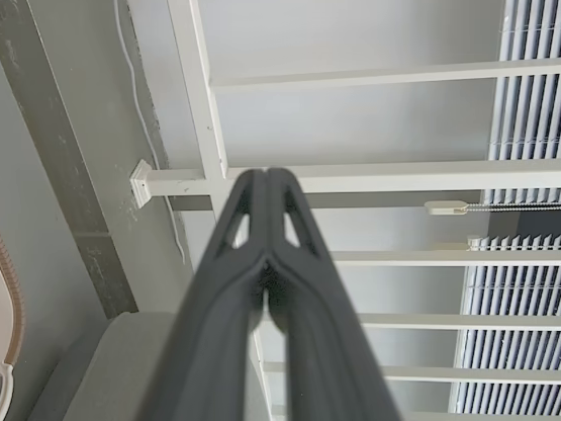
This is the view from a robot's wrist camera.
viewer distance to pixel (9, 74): 68 cm.
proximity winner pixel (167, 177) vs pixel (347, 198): Pixel (167, 177).
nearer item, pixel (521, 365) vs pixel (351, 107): Pixel (351, 107).
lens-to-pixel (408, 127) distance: 105 cm.
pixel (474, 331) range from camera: 119 cm.
